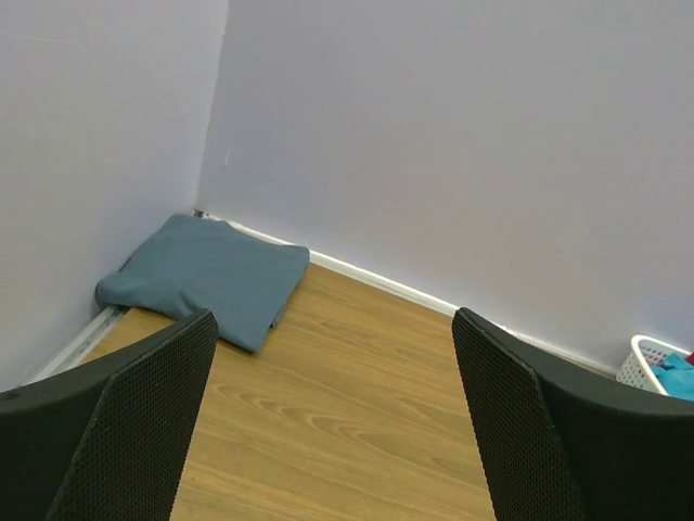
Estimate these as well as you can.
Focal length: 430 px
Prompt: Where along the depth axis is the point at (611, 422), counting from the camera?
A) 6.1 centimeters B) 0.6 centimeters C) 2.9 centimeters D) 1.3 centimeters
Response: A

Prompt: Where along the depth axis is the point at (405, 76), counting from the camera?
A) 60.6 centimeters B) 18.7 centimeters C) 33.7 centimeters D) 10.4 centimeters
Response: A

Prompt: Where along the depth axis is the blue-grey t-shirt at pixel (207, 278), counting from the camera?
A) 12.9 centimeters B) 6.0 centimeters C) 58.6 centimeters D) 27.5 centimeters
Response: C

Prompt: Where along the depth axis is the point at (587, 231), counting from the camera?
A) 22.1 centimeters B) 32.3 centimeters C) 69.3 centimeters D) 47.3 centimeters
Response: C

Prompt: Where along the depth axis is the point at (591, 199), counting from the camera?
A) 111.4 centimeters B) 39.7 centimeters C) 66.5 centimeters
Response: C

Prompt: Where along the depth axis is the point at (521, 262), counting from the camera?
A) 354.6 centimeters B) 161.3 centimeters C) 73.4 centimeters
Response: C

